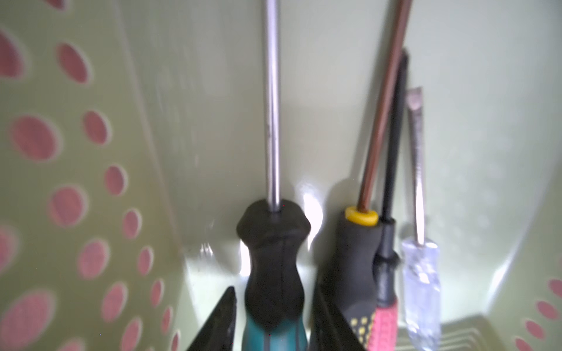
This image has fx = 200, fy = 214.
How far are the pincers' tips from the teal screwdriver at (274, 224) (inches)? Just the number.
1.5
